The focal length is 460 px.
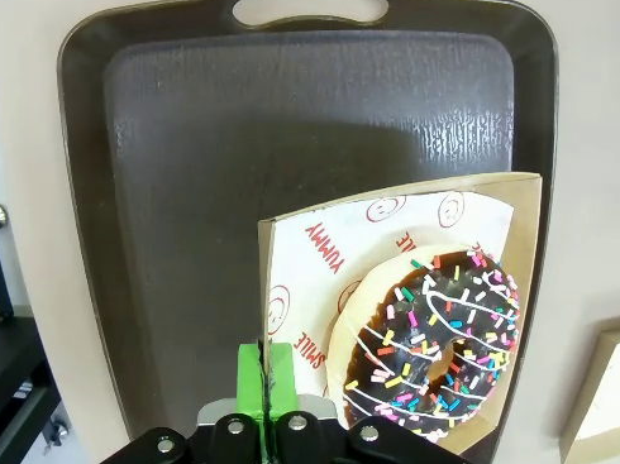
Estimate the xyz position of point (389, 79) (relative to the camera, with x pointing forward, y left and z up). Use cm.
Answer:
(25.5, -4.7, 8.9)

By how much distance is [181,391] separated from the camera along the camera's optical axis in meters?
0.32

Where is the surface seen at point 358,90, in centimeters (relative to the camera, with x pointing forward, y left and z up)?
(25.6, -2.9, 8.2)

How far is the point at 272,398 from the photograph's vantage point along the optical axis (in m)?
0.12

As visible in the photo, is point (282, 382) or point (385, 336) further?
point (385, 336)

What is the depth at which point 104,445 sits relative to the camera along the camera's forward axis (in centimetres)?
34.2

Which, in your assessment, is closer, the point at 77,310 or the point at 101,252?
the point at 101,252

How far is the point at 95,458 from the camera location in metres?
0.35

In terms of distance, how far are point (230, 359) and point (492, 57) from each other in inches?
10.41

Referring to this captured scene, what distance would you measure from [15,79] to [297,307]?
9.41 inches

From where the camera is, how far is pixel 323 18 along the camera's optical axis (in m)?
0.24

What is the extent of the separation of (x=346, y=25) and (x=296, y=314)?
6.60 inches

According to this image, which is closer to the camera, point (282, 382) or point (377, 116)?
point (282, 382)

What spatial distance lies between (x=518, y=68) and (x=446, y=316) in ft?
0.57

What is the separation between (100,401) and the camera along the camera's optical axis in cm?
32.5

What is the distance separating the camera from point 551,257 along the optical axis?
0.30 metres

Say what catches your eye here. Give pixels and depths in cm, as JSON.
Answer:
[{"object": "box", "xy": [315, 263], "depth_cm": 16.0}]

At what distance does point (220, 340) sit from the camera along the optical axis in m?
0.30
